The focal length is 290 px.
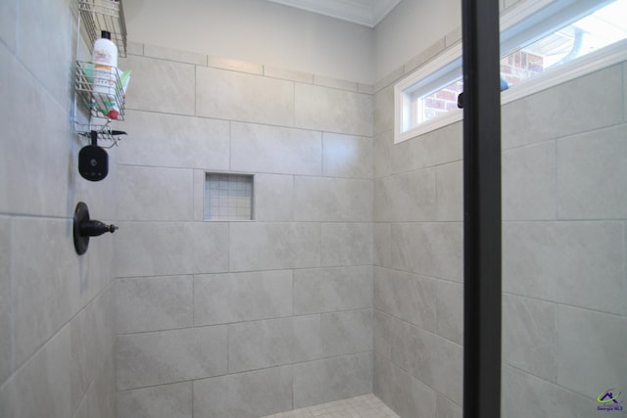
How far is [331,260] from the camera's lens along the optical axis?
205cm

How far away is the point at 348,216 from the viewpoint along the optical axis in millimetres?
2104

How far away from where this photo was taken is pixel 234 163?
5.98 feet

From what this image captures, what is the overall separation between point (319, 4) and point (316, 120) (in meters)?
0.80

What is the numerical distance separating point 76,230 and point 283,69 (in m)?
1.55

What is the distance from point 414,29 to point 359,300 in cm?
182

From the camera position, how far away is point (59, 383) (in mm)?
732

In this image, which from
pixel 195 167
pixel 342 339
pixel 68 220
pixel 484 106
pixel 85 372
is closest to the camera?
pixel 484 106

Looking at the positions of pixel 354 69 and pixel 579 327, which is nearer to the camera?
pixel 579 327

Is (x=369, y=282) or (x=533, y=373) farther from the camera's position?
(x=369, y=282)

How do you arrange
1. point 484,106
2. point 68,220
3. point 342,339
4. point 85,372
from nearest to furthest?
point 484,106 < point 68,220 < point 85,372 < point 342,339

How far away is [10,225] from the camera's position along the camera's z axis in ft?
1.71

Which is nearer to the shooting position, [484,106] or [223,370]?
[484,106]

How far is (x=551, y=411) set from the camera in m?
1.00

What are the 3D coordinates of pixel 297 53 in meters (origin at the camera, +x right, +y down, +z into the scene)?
(-0.11, -1.06, 2.00)

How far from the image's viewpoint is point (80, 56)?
0.92 meters

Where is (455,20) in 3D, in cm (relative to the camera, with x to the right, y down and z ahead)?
(75, -100, 155)

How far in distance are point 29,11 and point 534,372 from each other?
5.63ft

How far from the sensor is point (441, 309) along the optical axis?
1573 millimetres

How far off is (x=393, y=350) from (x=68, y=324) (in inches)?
68.9

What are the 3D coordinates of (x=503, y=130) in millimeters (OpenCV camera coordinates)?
(345, -143, 536)

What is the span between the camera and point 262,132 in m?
1.89

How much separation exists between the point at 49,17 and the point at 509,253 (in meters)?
1.16
